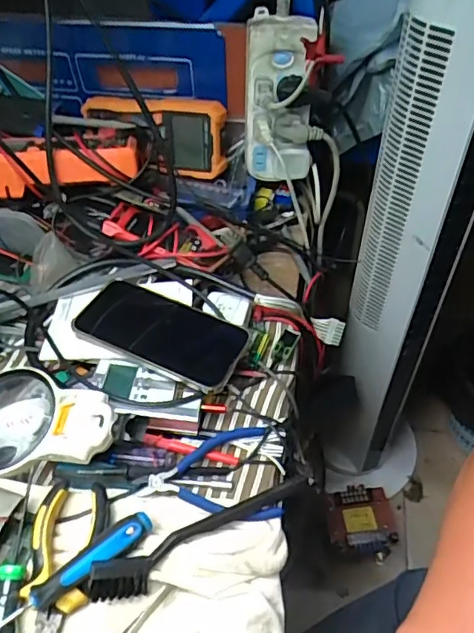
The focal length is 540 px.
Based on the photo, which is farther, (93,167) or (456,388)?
(456,388)

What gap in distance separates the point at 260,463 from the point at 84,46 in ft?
1.562

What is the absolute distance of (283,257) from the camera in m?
0.662

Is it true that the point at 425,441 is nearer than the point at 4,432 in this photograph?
No

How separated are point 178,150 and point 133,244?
0.140 metres

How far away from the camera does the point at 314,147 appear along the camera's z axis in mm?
625

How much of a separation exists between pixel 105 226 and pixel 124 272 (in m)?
0.057

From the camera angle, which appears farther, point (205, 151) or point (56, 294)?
point (205, 151)

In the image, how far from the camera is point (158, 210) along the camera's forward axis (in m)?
0.566

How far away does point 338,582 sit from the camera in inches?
40.11

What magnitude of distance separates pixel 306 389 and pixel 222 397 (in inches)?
15.68

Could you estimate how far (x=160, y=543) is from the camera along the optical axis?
415mm

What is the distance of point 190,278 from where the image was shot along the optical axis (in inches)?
22.24

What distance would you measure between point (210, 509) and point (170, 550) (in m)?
0.049

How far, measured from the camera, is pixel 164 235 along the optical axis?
0.589m

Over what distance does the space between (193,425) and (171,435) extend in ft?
0.079

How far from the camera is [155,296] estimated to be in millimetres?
547

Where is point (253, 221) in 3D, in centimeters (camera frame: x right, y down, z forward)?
(1.9, -11.3, 64.1)

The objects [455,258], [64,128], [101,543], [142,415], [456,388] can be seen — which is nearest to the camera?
[101,543]

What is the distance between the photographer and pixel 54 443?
433mm

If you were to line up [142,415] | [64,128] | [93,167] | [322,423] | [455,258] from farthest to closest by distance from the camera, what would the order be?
1. [322,423]
2. [455,258]
3. [64,128]
4. [93,167]
5. [142,415]

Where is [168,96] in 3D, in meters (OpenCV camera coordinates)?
(-0.082, -0.261, 0.640)

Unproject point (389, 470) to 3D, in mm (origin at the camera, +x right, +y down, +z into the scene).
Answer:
(322, 326, 1137)
